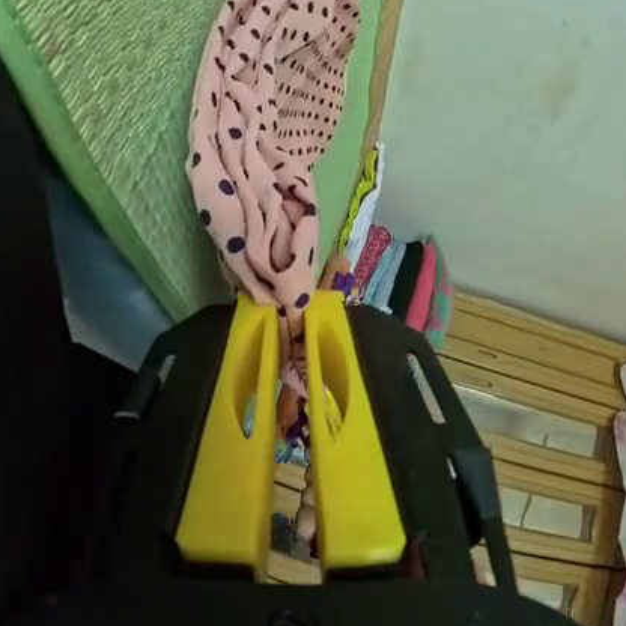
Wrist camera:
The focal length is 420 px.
please estimate depth for point 536,510
Measure in m.
Answer: 1.59
What is the distance between the camera and point 522,337 (m)?
Answer: 1.84
Check whether the distance from the camera to point 21,75 is below 0.06 m. (yes/no)
Answer: No
Give the depth of point 471,176 relative to the camera. Measure in m.
Answer: 1.32
Estimate the distance between the camera and point 539,479. Measure in m.
Answer: 1.64
Give me the direct distance from point 471,176 to point 522,337. Measure in m.
Answer: 0.89
What depth does the camera see point 608,534 at (m)?
Answer: 1.51
How far is point 556,575 to point 21,75 (m)?
Answer: 2.18
